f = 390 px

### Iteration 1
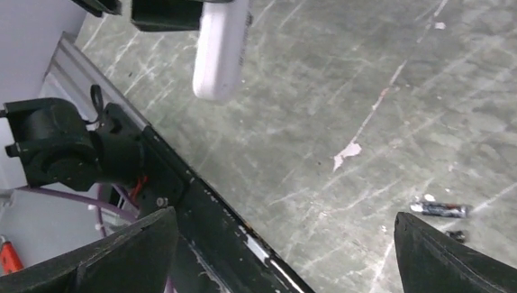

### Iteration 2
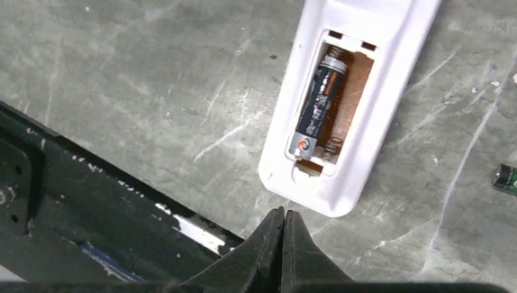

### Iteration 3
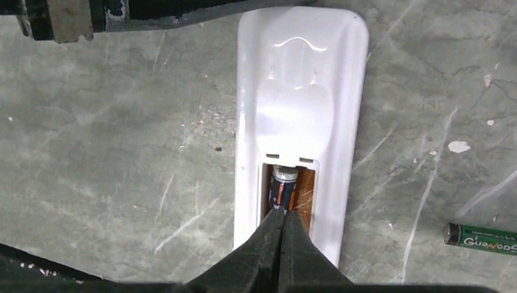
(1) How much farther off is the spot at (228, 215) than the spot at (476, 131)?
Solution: 4.3 centimeters
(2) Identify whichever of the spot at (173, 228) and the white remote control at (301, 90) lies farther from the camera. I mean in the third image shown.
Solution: the spot at (173, 228)
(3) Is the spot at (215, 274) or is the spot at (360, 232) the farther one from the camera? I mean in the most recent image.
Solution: the spot at (360, 232)
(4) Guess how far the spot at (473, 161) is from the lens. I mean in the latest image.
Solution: 15.6 centimeters
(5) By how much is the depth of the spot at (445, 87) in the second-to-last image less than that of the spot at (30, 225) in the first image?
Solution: 52.4 centimeters
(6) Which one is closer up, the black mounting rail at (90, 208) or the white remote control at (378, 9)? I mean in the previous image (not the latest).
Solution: the white remote control
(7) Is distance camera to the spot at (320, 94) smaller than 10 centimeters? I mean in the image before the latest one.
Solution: no
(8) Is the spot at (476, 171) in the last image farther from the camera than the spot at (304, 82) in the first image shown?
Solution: no
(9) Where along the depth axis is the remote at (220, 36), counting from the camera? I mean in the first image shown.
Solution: 21.5 centimeters
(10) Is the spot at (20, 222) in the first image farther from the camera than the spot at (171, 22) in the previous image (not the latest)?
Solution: yes
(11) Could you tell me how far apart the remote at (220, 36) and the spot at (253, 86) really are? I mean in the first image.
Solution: 21.4 centimeters
